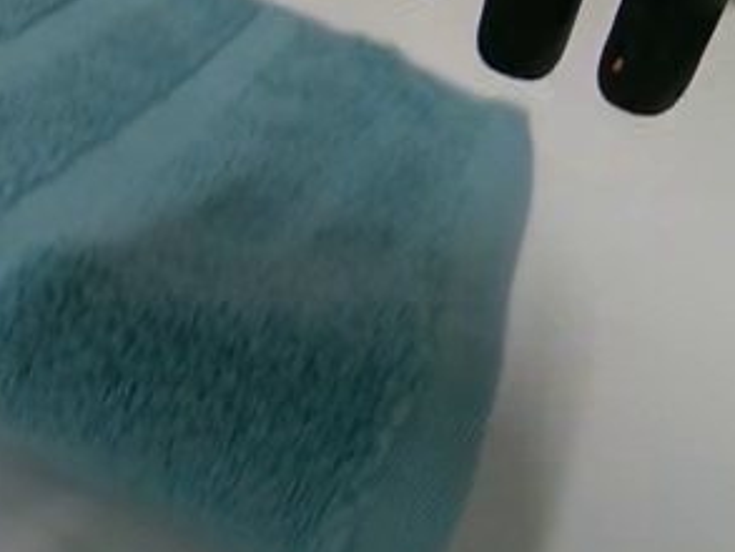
Prompt: Camera distance of the spot at (603, 249) (cm)? Round it. Say it as you would aloud.
Response: thirty-eight centimetres

Prompt: So how far away from us is the spot at (38, 493) in this picture (cm)? Round it. Say it as you would aloud.
Response: twenty-three centimetres

Prompt: Not the pixel distance, the real one: how far is the spot at (608, 144) from the spot at (38, 493) (cm)? Round it. Say it as you would aloud.
Response: thirty centimetres

Prompt: Depth of the spot at (618, 134) from the viewer (cm)? Round it. Say it as you would aloud.
Response: forty-five centimetres

Prompt: Tell me the distance from the viewpoint to the spot at (608, 144). Use cm. Round it. Say it as you would aloud.
Response: forty-four centimetres

Prompt: What's the depth to the spot at (558, 427) (cm)? Round it. Say it as you would aloud.
Response: thirty-one centimetres

